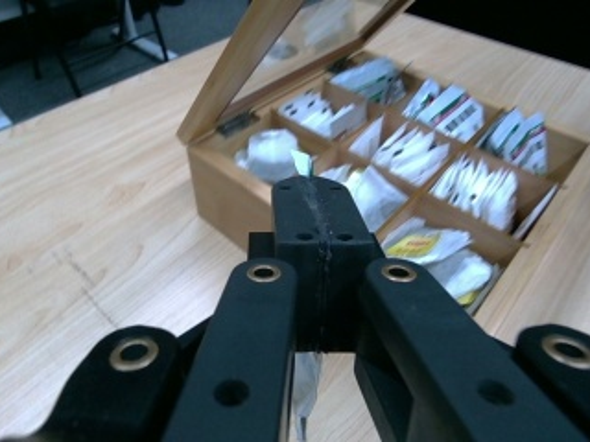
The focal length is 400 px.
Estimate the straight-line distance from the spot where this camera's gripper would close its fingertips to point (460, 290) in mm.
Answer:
156

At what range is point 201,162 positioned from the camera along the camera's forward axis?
0.289m

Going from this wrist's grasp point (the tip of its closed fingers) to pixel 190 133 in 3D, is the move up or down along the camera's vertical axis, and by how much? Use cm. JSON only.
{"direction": "up", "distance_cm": 6.5}

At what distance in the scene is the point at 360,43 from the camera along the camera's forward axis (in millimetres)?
390

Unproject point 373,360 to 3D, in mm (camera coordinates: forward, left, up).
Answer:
(80, -15, -28)

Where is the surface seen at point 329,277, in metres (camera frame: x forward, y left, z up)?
(0.087, -0.007, -0.012)

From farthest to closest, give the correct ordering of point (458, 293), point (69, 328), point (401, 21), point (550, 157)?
point (401, 21)
point (550, 157)
point (69, 328)
point (458, 293)

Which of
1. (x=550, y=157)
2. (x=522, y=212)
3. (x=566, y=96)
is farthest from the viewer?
(x=566, y=96)

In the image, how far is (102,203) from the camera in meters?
0.348

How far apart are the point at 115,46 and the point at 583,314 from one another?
2.215 m

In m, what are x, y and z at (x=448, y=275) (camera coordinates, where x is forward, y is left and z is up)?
(0.242, -0.091, -0.032)

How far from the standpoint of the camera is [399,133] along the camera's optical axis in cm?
31.5

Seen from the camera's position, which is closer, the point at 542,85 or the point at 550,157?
the point at 550,157

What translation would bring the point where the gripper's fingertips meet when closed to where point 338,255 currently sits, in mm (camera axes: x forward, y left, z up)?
(-26, -4, -5)

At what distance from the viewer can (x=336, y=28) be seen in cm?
32.5

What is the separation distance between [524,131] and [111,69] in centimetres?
195.2

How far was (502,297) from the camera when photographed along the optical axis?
0.704ft

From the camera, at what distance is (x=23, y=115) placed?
5.189ft

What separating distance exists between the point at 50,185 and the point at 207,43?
192.7 cm

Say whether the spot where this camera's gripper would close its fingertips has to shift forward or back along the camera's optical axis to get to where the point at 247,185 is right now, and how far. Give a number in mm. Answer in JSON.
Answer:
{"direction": "forward", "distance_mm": 153}

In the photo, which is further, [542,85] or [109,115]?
[542,85]

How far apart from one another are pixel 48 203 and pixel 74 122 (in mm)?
128

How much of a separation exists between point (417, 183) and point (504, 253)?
7.1 cm

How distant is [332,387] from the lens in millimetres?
249

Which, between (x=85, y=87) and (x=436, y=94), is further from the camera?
(x=85, y=87)

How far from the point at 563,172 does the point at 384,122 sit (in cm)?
14.5

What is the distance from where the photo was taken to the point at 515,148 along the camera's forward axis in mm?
306
